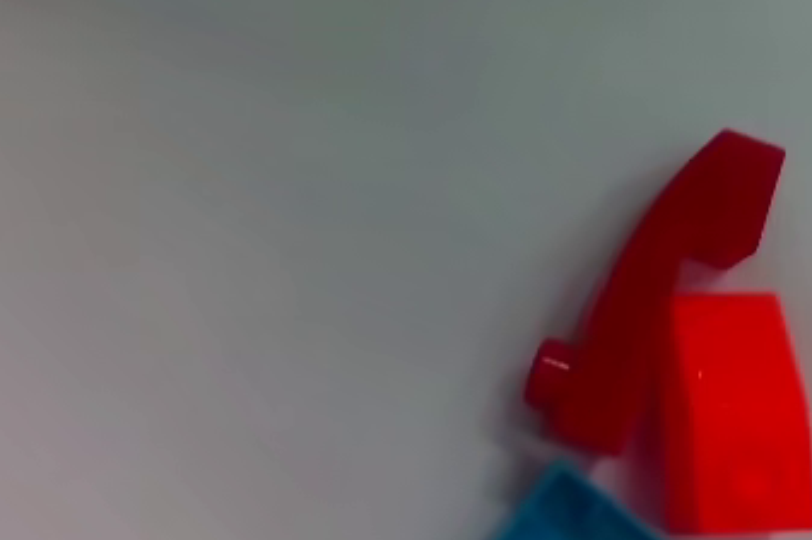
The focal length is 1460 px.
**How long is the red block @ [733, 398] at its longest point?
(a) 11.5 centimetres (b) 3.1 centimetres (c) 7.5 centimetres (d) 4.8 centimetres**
b

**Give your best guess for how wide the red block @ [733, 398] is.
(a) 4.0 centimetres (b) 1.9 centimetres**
b

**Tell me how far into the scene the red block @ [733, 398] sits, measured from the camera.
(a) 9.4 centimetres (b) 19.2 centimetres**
b

